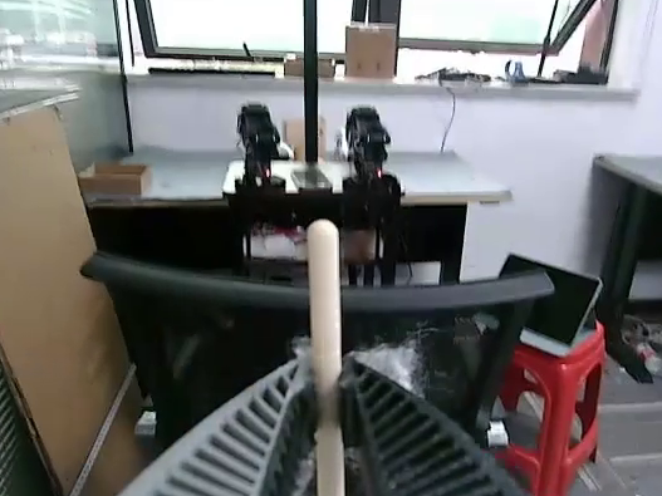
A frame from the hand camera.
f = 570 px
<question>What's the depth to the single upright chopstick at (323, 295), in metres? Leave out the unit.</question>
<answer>0.12</answer>
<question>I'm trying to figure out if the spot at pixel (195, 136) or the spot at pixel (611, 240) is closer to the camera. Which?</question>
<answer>spot at pixel (195, 136)</answer>
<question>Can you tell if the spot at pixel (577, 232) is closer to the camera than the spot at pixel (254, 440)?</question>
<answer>No</answer>
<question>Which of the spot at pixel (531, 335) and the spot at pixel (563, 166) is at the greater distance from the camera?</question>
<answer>spot at pixel (563, 166)</answer>
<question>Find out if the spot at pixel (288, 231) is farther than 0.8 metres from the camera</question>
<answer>Yes</answer>
